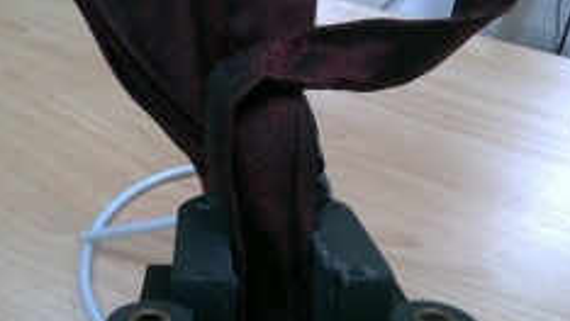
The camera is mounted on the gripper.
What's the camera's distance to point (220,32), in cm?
Maybe 10.8 centimeters.
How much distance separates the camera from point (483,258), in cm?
Somewhere near 27.5 centimeters.
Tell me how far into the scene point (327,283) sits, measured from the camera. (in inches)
3.2 inches, roughly.
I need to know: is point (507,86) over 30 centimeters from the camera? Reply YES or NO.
YES
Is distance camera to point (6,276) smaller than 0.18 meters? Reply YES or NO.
NO
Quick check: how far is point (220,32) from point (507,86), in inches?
About 13.4 inches apart.
